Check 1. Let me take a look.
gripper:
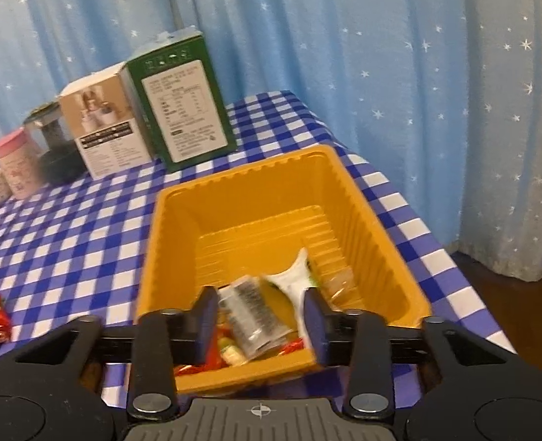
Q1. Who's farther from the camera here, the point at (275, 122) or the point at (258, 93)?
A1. The point at (258, 93).

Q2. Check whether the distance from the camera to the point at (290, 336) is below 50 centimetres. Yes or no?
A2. Yes.

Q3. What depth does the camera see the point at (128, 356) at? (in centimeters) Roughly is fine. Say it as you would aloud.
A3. Eight centimetres.

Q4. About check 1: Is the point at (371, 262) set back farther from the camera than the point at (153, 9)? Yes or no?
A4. No.

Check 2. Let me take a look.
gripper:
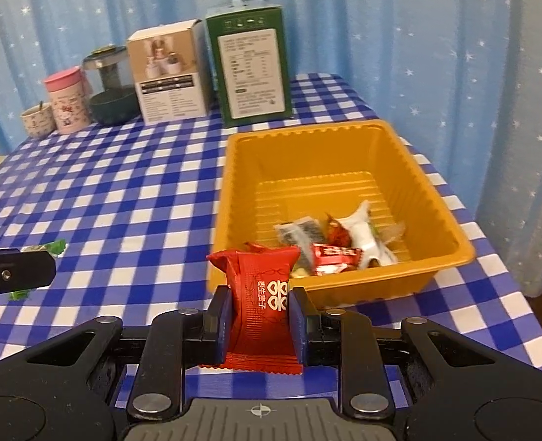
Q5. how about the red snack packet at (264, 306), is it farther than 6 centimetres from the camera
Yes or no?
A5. Yes.

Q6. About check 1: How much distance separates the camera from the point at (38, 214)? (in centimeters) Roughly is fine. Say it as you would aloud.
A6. Sixty-one centimetres.

